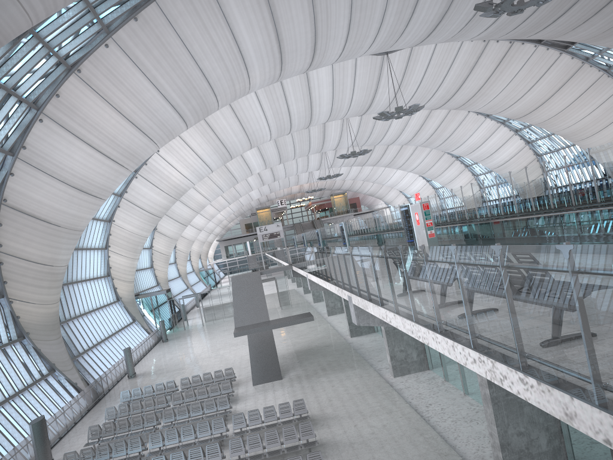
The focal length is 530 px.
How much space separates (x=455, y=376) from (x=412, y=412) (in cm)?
273

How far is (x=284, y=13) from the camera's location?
993 inches

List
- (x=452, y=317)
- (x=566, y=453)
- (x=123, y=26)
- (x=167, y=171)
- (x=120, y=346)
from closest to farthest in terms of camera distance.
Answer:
(x=452, y=317)
(x=566, y=453)
(x=123, y=26)
(x=120, y=346)
(x=167, y=171)

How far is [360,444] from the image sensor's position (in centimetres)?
1594

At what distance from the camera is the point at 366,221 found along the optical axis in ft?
124

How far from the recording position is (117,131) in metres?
25.8

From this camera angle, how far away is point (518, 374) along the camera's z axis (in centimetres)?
445

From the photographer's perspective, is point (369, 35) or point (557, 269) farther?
point (369, 35)

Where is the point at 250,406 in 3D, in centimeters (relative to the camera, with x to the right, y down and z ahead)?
(-230, 728, 2186)

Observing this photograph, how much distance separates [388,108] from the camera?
5046cm

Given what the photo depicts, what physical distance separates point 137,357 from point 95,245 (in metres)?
9.18

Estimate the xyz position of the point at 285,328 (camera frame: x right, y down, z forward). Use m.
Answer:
(-1.60, 7.39, 39.85)

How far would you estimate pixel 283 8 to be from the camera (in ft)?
81.8

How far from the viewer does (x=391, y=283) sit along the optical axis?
811 cm

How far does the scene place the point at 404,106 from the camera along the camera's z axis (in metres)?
50.3

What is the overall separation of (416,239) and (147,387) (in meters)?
15.3

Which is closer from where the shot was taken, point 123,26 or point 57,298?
point 123,26

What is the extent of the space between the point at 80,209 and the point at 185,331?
2405cm

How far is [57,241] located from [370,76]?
1087 inches

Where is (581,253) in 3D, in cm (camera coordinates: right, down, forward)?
(168, 14, 324)

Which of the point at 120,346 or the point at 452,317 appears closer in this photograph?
the point at 452,317

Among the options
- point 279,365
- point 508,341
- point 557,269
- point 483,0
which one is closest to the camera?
point 557,269

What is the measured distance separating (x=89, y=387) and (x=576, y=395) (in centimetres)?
2828
